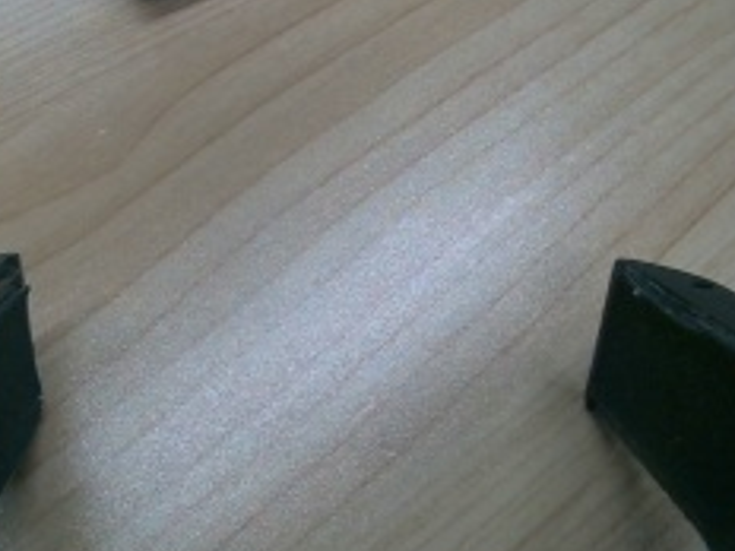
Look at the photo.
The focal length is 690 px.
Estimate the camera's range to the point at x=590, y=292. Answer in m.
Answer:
0.119 m
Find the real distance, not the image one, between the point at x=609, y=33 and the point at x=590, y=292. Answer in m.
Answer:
0.059 m
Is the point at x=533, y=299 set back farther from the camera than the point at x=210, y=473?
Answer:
yes
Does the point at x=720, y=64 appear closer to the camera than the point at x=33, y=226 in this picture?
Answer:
no
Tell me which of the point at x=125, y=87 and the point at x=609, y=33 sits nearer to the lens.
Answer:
the point at x=125, y=87
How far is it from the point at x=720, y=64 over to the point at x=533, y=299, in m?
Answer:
0.068 m
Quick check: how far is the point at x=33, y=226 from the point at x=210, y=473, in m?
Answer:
0.051 m
